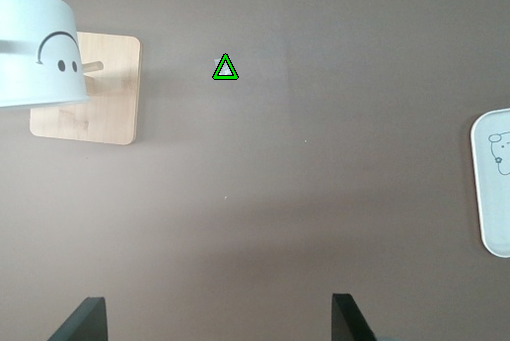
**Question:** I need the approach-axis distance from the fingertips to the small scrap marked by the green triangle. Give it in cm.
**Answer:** The approach-axis offset between the TCP and the small scrap marked by the green triangle is 41.1 centimeters.

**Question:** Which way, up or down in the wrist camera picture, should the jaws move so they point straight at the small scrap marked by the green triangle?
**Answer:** To be aimed dead at the small scrap marked by the green triangle, I should move in my camera view up.

